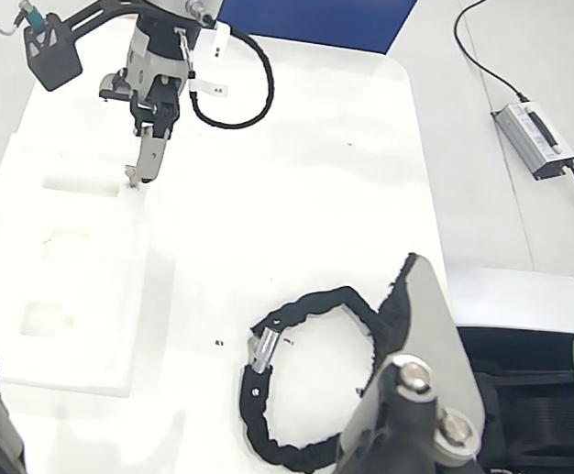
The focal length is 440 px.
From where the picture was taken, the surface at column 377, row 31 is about 32.2 inches away.
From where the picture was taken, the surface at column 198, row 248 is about 21.4 inches away.
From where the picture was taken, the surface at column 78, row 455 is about 15.8 inches away.
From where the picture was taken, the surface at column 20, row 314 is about 16.3 inches away.
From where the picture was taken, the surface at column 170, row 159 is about 23.4 inches away.
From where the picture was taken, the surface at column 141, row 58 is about 14.2 inches away.
